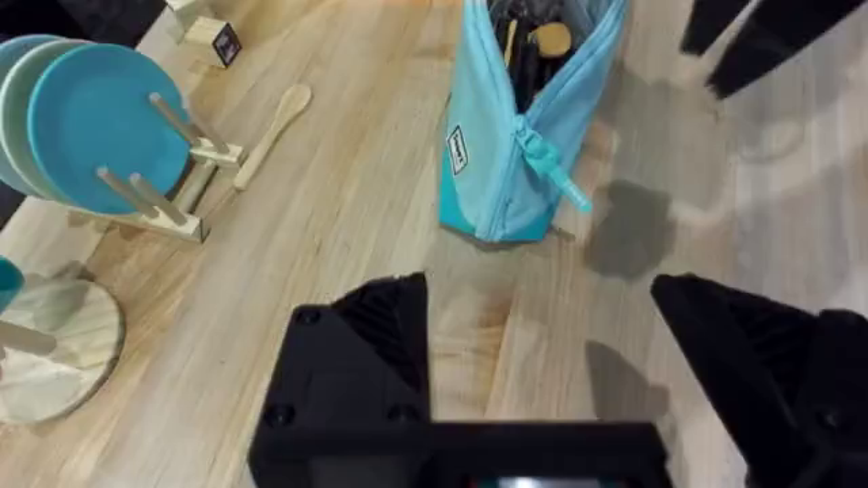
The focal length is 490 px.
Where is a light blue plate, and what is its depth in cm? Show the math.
Pixel: (98, 128)
Endpoints: (39, 167), (175, 88)
Size in pixels = √((175 − 39)² + (167 − 88)²) = 157 px
Actual size ≈ 10.8 cm
Distance = focal length × actual size / size in pixels = 490 × 10.8 / 157 = 33.7 cm
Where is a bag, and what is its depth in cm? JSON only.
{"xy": [510, 151], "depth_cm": 28.8}
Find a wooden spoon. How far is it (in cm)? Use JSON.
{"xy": [296, 96], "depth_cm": 43.0}
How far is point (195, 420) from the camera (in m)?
0.320
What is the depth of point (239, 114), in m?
0.431
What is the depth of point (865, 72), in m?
0.393
